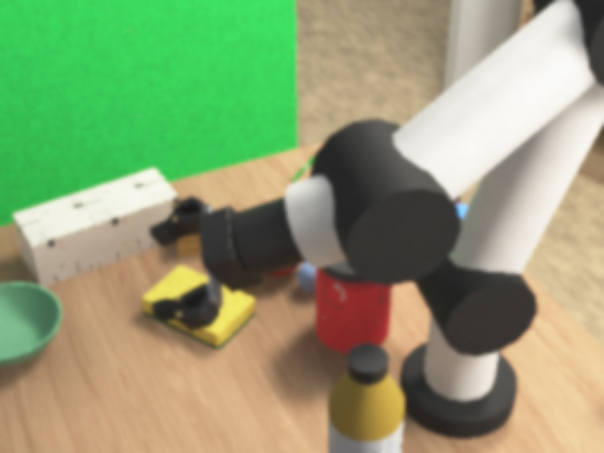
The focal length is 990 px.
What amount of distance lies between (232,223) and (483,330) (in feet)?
0.92

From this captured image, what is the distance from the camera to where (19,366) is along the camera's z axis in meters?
1.12

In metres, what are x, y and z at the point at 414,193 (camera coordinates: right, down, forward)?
(0.084, -0.024, 0.740)

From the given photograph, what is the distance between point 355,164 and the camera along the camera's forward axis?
2.542 ft

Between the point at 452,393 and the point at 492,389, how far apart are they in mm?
47

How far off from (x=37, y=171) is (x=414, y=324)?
82.0cm

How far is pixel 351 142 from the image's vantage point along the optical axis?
796mm

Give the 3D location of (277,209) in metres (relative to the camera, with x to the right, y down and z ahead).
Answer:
(-0.020, -0.014, 0.806)

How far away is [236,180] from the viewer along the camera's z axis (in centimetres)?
140.3

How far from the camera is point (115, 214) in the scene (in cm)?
122.9

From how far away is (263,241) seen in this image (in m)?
0.80

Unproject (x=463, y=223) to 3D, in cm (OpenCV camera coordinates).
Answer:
(15.2, -0.3, 93.6)

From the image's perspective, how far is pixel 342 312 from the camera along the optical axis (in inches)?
42.77

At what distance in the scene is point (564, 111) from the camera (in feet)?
2.75

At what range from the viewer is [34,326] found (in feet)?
3.82
